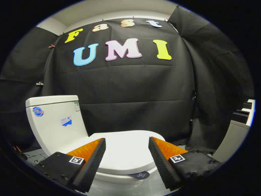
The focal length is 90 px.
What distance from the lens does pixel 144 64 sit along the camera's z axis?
0.767 meters

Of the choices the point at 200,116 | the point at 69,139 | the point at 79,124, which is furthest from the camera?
the point at 200,116

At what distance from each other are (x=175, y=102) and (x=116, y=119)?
57.8 cm

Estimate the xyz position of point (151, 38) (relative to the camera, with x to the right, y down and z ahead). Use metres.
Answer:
(0.236, -0.760, 0.764)

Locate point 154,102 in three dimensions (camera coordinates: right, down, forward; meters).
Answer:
(0.215, 0.050, 0.766)

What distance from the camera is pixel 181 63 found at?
751 millimetres

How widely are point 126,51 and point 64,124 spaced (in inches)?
34.07

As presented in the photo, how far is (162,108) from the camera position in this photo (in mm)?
764

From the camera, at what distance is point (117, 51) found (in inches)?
30.40

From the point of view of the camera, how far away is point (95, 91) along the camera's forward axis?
767 millimetres

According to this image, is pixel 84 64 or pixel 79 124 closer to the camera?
pixel 79 124

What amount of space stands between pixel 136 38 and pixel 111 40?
0.271m

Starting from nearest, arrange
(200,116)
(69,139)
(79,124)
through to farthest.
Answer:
1. (69,139)
2. (79,124)
3. (200,116)

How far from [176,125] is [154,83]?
0.517 metres

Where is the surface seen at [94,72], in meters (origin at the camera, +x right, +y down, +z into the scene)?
(-0.335, -0.287, 0.770)

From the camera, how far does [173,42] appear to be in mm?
750

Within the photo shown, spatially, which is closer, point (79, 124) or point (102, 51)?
point (79, 124)

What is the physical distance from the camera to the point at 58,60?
767mm

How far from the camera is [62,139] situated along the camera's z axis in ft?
0.924

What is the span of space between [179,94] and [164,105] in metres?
0.193

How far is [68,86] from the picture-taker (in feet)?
2.512

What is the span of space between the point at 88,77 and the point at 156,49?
0.757 meters
